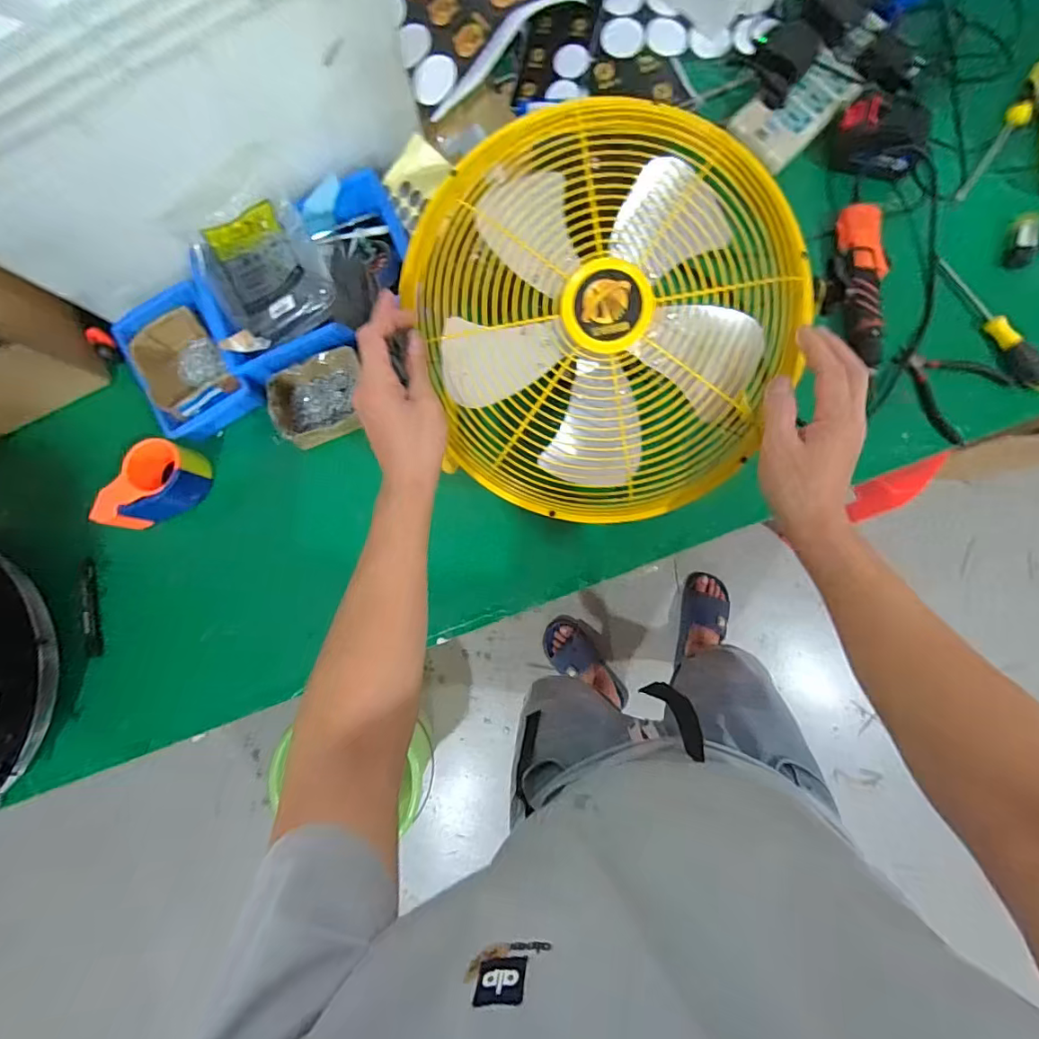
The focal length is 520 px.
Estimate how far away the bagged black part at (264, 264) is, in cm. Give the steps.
Edge pixels: (240, 211), (304, 334)
Actual span parallel to the image plane ~ 19.2 cm
Apparent span = sqrt((304 - 240)**2 + (334 - 211)**2) = 139 px
Depth = focal length * actual span / apparent span = 520 * 19.2 / 139 = 71.8 cm
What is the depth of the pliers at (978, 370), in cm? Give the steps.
Edge pixels: (902, 363), (1010, 385)
Actual span parallel to the image plane ~ 15.0 cm
Apparent span = sqrt((1010 - 902)**2 + (385 - 363)**2) = 110 px
Depth = focal length * actual span / apparent span = 520 * 15.0 / 110 = 70.9 cm
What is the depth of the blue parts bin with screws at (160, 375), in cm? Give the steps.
Edge pixels: (144, 302), (223, 430)
Actual span parallel to the image plane ~ 21.7 cm
Apparent span = sqrt((223 - 144)**2 + (430 - 302)**2) = 150 px
Depth = focal length * actual span / apparent span = 520 * 21.7 / 150 = 75.2 cm
